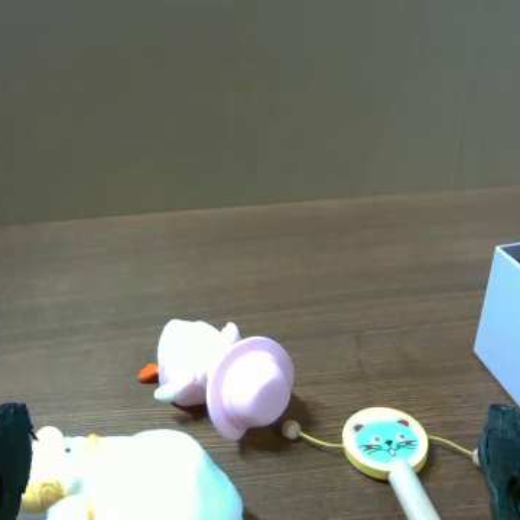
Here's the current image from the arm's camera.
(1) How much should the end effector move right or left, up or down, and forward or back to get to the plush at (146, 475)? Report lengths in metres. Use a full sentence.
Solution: The displacement from the fingertips to the plush at (146, 475) in the end-effector frame is 0.050m to the left, 0.107m down and 0.075m forward.
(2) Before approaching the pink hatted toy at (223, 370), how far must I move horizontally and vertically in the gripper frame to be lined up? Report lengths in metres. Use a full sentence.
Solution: To line the gripper up with the pink hatted toy at (223, 370) in its own frame, it should move 0.021m to the left and 0.109m down.
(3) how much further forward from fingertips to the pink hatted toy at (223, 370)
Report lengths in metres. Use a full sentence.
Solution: The remaining forward travel before the fingers are even with the pink hatted toy at (223, 370) is 0.152m.
